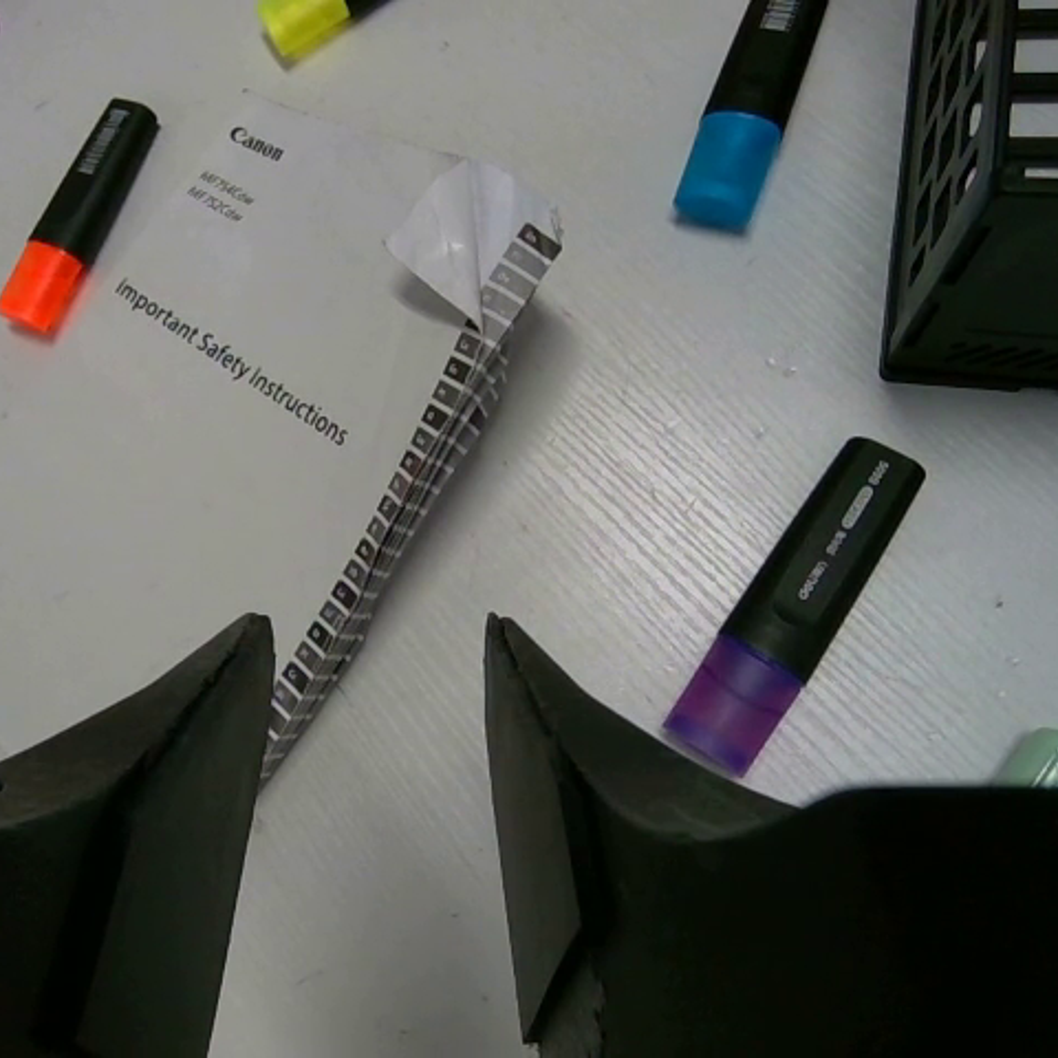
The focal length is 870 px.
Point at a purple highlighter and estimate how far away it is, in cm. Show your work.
Position in the image: (781, 627)
Edges: (757, 578), (838, 627)
Span in pixels = sqrt((838 - 757)^2 + (627 - 578)^2) = 95 px
Real span ≈ 2.6 cm
Depth = focal length * real span / span in pixels = 870 * 2.6 / 95 = 23.8 cm
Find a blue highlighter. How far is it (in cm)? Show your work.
Position in the image: (761, 76)
Edges: (712, 95), (785, 121)
Span in pixels = sqrt((785 - 712)^2 + (121 - 95)^2) = 77 px
Real span ≈ 2.6 cm
Depth = focal length * real span / span in pixels = 870 * 2.6 / 77 = 29.4 cm
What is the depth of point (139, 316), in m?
0.340
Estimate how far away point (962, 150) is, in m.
0.218
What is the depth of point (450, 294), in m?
0.252
